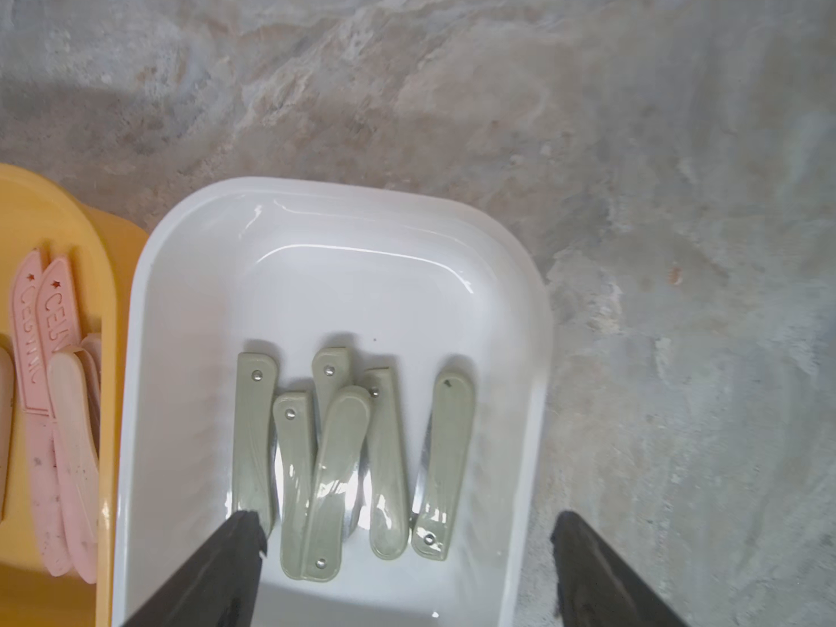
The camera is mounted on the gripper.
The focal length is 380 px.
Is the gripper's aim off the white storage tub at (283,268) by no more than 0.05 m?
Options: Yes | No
No
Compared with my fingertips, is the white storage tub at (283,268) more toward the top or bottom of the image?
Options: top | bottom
top
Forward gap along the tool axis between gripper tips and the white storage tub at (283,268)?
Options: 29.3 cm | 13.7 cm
13.7 cm
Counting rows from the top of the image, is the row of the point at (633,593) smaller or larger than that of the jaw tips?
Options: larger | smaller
larger
